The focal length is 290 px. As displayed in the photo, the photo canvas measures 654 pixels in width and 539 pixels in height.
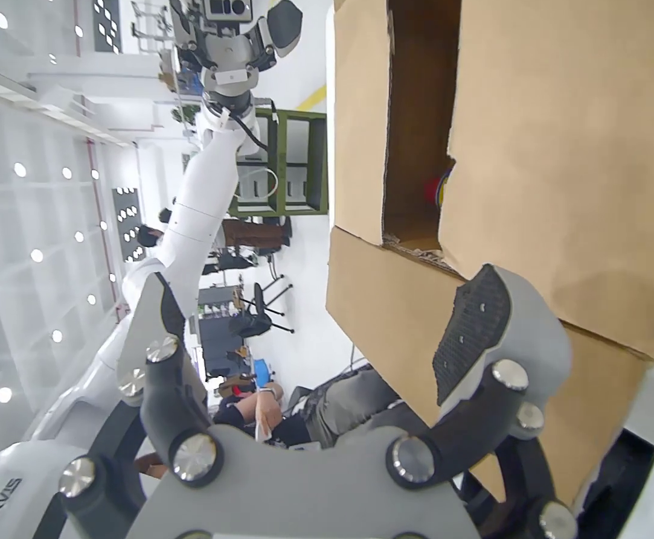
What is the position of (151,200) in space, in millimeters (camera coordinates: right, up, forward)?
(-3629, 1388, 5688)

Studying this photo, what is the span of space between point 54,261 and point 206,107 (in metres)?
5.80

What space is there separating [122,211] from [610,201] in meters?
7.14

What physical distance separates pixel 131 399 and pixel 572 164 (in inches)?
7.13

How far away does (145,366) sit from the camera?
80 millimetres

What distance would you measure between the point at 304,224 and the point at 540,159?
280.2cm

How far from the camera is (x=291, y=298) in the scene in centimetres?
345.6

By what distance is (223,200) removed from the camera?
0.50m

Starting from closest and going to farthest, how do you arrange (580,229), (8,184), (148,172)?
(580,229), (8,184), (148,172)

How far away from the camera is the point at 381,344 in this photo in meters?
0.29

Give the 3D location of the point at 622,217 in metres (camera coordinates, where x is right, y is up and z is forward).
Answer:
(0.114, 0.020, 0.106)

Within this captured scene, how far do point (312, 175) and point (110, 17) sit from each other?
587.8 cm

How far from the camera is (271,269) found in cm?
403.7

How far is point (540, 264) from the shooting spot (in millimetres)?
137

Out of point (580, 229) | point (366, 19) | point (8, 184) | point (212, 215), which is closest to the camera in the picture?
point (580, 229)

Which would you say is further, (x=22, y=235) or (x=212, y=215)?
(x=22, y=235)

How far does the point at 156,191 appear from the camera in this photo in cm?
567.5

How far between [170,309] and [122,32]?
23.677 feet

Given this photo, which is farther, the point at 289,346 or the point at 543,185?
the point at 289,346

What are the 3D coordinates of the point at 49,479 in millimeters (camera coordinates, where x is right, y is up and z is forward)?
(-312, -237, 288)

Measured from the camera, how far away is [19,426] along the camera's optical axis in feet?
11.24

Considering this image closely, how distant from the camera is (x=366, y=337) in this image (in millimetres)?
312
